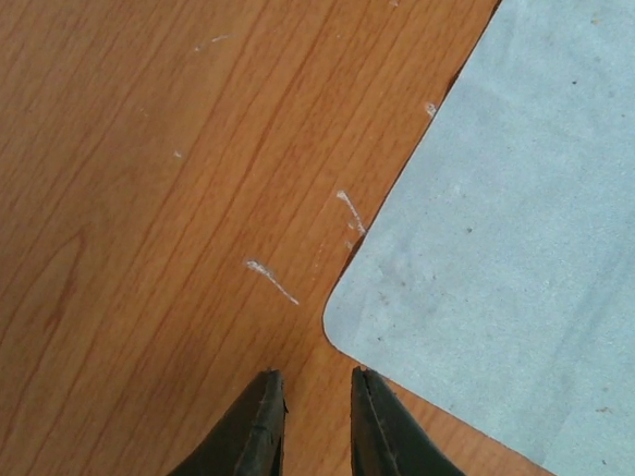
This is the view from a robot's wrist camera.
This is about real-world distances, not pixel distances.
The point at 603,21 from the point at 553,55, distance? No need to be exact.
17 mm
Roughly how far is the point at 321,412 from the point at 186,33 in the actual scene? No need to be exact.
118 mm
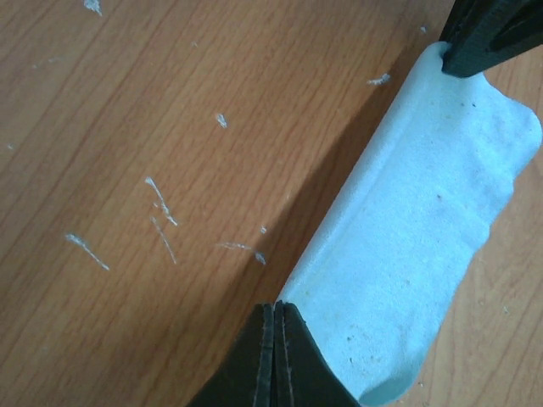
The point at 225,225 from the point at 474,384, distance? No need to be exact.
109 mm
Roughly how far is the point at 212,16 from the point at 456,155 in the actual scene? No need to be exact.
109 mm
